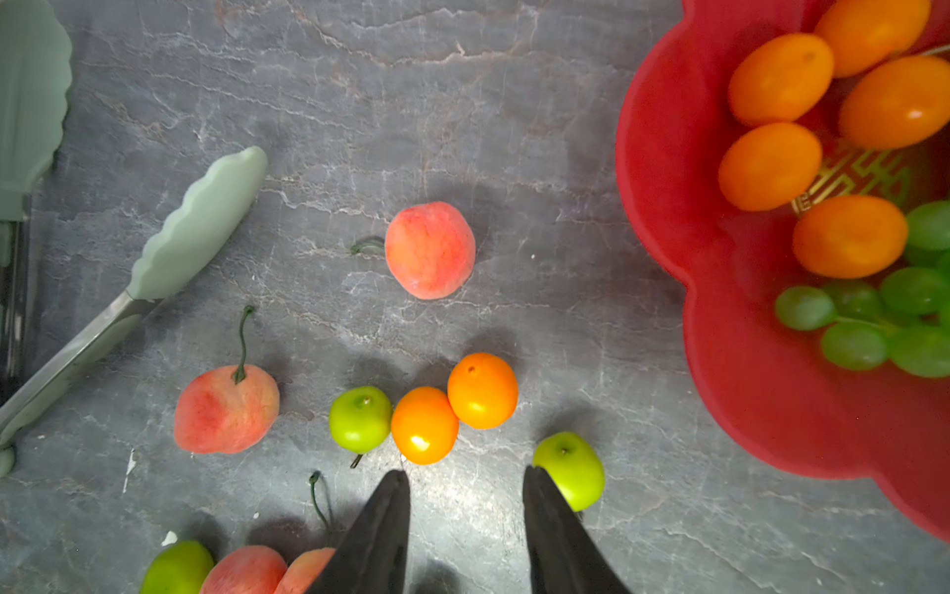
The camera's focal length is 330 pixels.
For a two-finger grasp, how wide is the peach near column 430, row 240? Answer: Approximately 3.8 centimeters
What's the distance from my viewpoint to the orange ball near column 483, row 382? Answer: Approximately 14.9 centimeters
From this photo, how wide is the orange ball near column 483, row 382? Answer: Approximately 3.2 centimeters
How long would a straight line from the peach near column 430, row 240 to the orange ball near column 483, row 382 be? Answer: Approximately 6.3 centimeters
